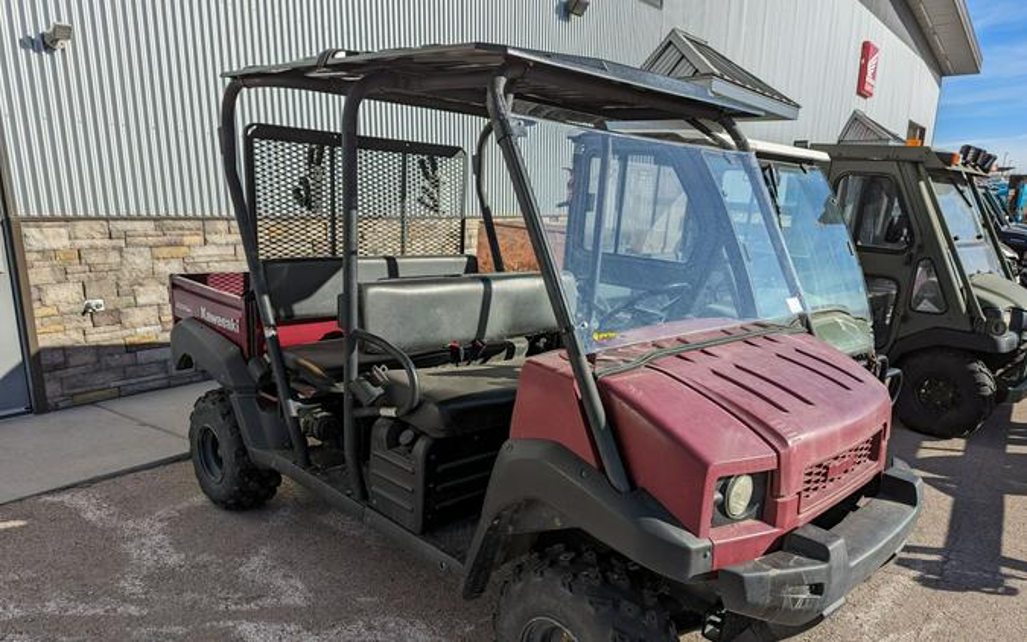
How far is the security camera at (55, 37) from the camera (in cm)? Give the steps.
Edges: (40, 36), (73, 36)
Physical span ≈ 22.4 cm
Apparent span = 73 - 40 = 33 px
Focal length ≈ 680 px
Distance = focal length × physical span / apparent span = 680 × 22.4 / 33 = 461.6 cm
